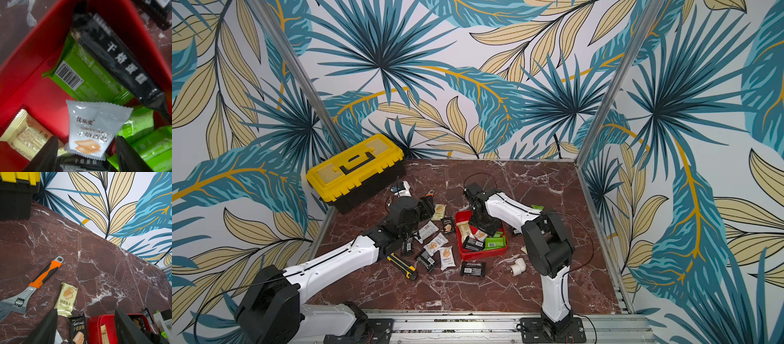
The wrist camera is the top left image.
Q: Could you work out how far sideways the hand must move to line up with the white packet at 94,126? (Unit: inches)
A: 0.3 in to the right
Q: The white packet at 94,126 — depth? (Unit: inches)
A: 3.8 in
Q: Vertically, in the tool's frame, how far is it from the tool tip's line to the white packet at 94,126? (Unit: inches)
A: 0.4 in up
